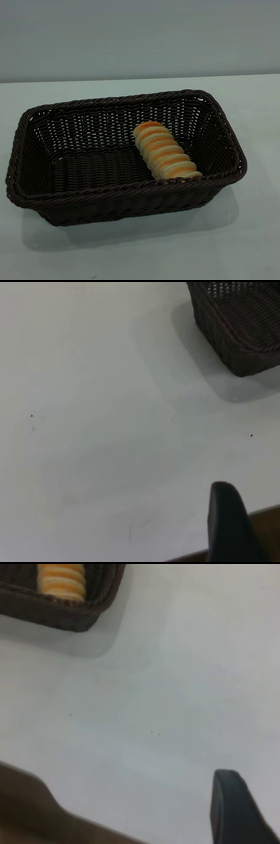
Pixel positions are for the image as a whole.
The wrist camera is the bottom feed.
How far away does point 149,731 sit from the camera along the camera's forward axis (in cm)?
44.7

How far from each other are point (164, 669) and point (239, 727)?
0.410ft

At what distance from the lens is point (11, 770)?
0.41m

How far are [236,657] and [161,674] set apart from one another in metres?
0.12

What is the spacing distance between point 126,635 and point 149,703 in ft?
0.36

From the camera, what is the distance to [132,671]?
483 mm

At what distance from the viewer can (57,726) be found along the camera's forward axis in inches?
17.08

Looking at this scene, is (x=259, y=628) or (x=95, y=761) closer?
(x=95, y=761)

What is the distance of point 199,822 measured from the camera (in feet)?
1.33

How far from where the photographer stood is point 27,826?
1156 mm

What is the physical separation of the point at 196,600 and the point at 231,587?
0.07 metres

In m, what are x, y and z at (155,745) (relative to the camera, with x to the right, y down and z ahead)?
(0.020, 0.052, 0.440)

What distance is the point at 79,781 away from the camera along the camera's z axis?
1.340ft

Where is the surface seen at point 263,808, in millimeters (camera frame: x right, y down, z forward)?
(144, 123, 423)

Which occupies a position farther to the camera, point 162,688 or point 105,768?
point 162,688

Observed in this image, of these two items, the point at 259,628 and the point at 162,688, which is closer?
the point at 162,688

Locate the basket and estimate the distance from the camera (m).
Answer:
(14,598), 0.408 m

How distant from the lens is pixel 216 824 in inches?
4.65

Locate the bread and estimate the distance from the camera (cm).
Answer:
(62, 580), 45.9 cm
